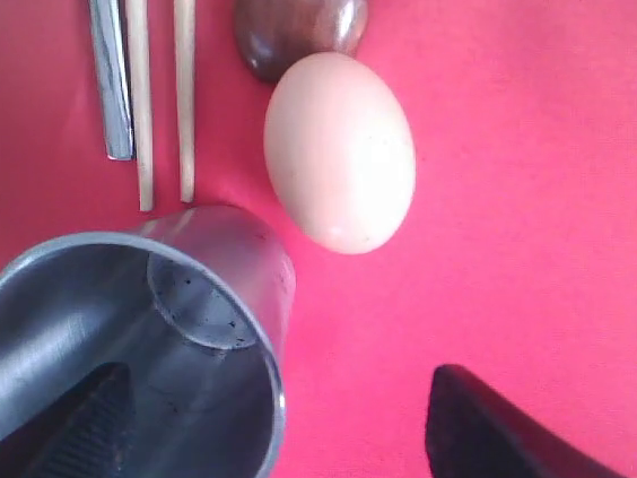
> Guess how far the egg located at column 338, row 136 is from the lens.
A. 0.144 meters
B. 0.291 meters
A. 0.144 meters
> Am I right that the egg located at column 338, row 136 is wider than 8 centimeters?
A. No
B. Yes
A. No
